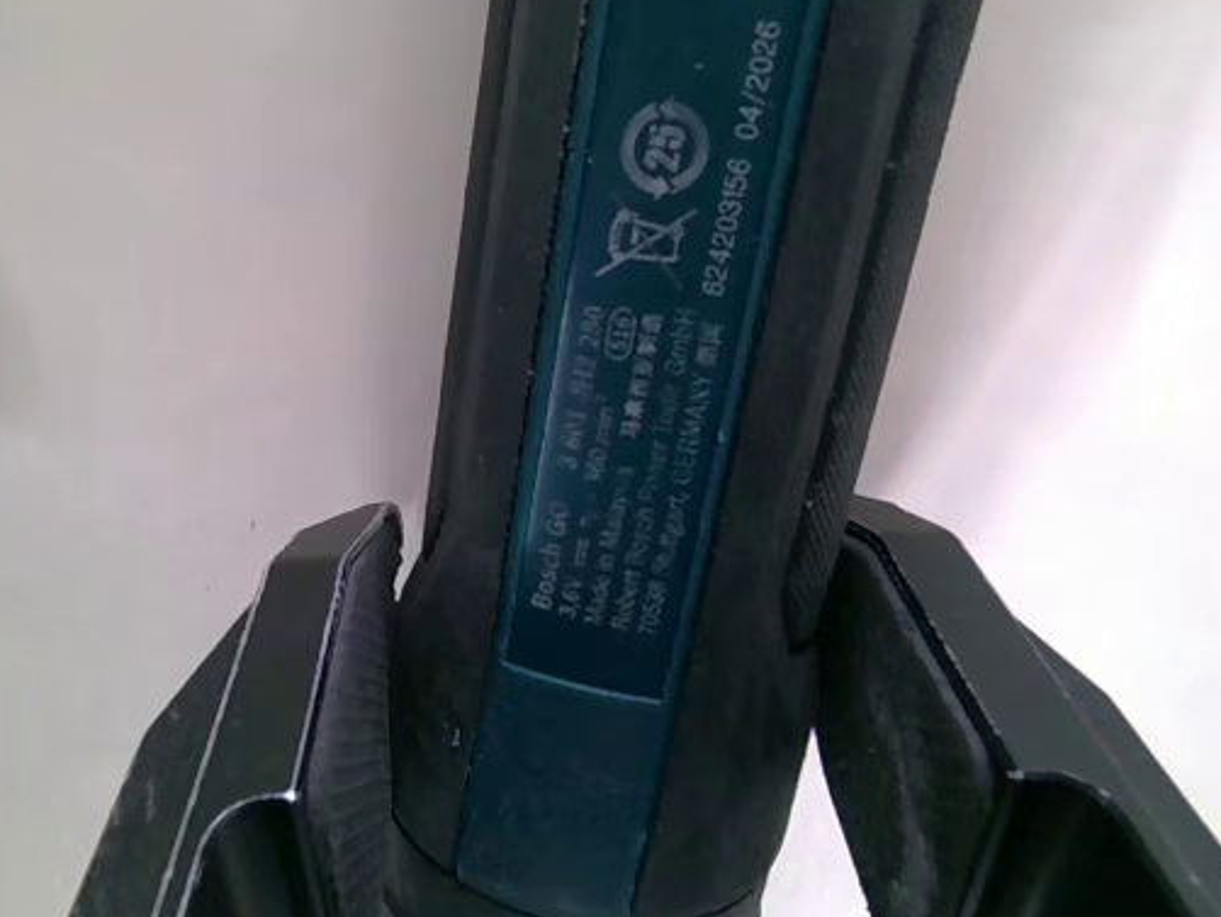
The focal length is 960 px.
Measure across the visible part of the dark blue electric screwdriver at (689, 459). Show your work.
True size ≈ 3.3 cm
Opposite edges: (440, 423), (852, 484)
Apparent size = √((852 - 440)² + (484 - 423)²) = 416 px
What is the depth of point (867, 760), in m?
0.076
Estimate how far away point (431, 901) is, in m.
0.088
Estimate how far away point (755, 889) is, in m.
0.088
